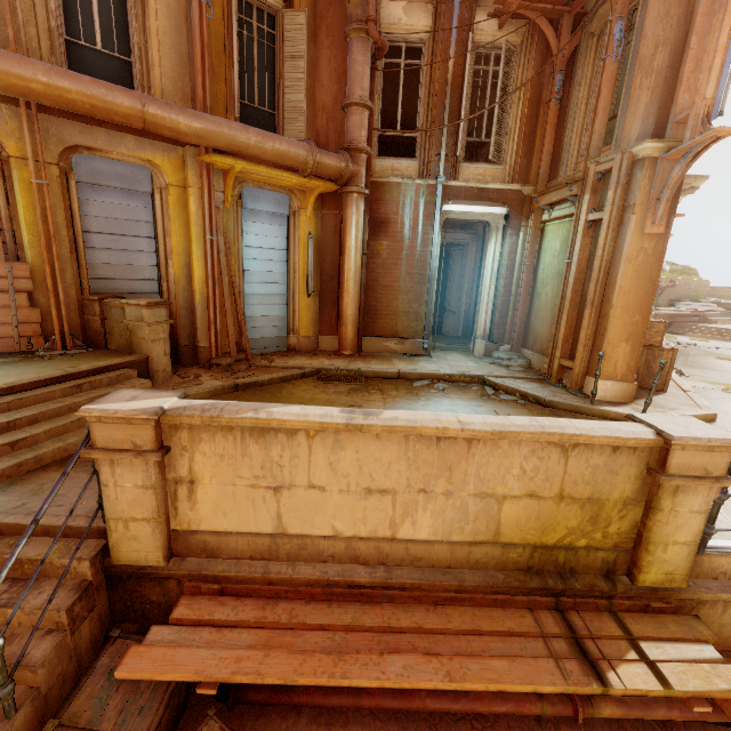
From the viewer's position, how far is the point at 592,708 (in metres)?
3.51

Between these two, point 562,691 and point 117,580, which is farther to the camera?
point 117,580

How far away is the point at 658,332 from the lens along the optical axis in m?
7.89

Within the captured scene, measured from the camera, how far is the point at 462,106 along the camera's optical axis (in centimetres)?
883

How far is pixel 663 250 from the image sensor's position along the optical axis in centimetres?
649

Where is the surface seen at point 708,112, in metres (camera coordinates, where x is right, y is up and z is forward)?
(5.05, 3.72, 5.38)

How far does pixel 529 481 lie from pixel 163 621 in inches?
142

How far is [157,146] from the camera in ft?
22.7

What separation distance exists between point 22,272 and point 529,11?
1154 centimetres

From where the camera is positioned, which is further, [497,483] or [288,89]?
[288,89]

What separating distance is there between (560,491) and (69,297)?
8146mm

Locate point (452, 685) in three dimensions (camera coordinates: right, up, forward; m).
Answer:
(0.64, -2.34, 2.67)

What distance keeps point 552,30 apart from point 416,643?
11.9m

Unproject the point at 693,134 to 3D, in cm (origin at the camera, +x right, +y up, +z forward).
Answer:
(495, 349, 551)

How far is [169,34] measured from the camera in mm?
6727

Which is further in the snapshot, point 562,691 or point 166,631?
point 166,631

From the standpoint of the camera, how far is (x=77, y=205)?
6.48 meters

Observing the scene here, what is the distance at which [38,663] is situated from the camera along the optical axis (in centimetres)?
264

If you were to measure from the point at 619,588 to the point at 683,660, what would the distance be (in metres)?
0.57

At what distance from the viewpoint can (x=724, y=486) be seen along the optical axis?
3.04m

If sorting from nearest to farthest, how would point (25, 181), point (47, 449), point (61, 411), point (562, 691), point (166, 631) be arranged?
point (562, 691) < point (166, 631) < point (47, 449) < point (61, 411) < point (25, 181)

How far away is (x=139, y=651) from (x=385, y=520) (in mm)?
2103

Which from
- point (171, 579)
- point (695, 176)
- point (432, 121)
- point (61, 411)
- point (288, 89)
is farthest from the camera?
point (432, 121)
